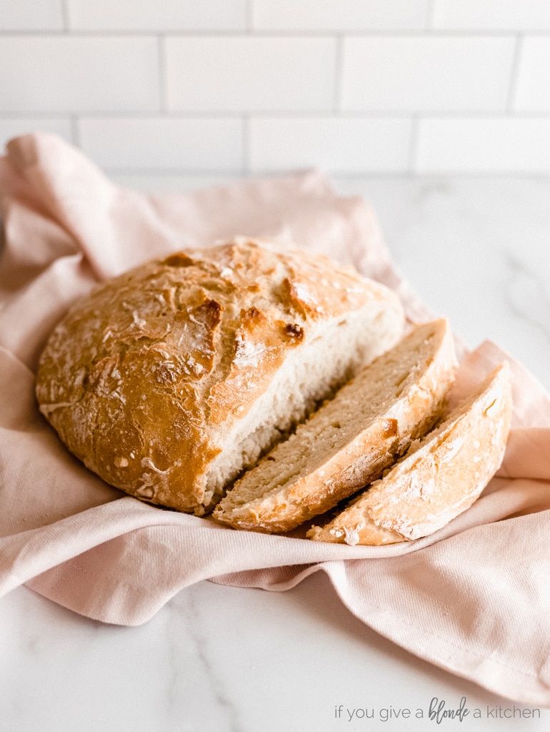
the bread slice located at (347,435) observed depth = 58 centimetres
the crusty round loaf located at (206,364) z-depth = 58 centimetres
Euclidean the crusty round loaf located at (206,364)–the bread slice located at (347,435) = 8 centimetres
